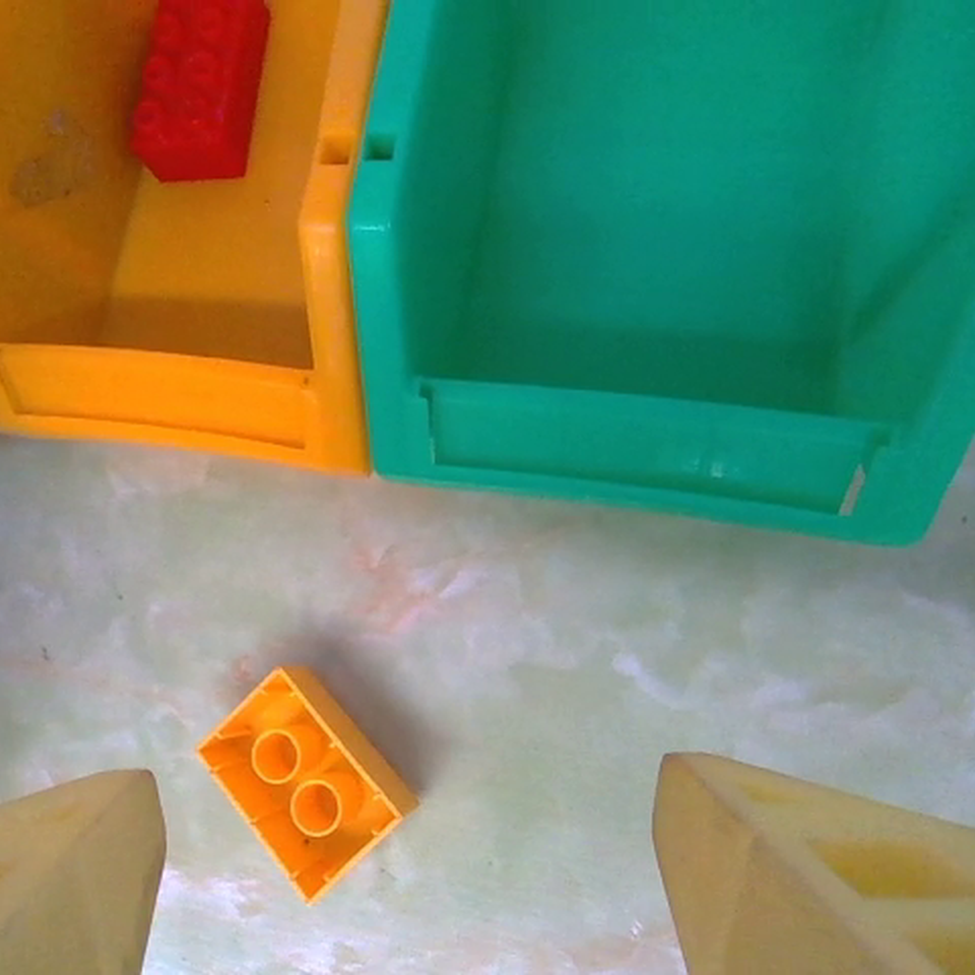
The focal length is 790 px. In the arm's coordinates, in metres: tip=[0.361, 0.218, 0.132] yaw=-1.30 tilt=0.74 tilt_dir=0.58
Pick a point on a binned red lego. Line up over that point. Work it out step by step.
Binned red lego: at (193, 116)
Spot straight below the gripper: (527, 744)
Offset right in the image: about -0.088 m
Offset up in the image: about 0.188 m
Image right, in the arm's axes = (cos(yaw), sin(yaw)) = (cos(-1.30), sin(-1.30)) = (0.267, -0.964)
Image up, in the arm's axes = (-sin(yaw), cos(yaw)) = (0.964, 0.267)
Move = offset right * image right + offset up * image up = -0.088 * (0.267, -0.964) + 0.188 * (0.964, 0.267) = (0.158, 0.135) m
New position = tip + move = (0.361, 0.218) + (0.158, 0.135) = (0.519, 0.353) m
Distance to move = sqrt(0.158^2 + 0.135^2) = 0.208 m
Lined up to begin with (within 0.02 m)? 0.208 >= 0.02, so no
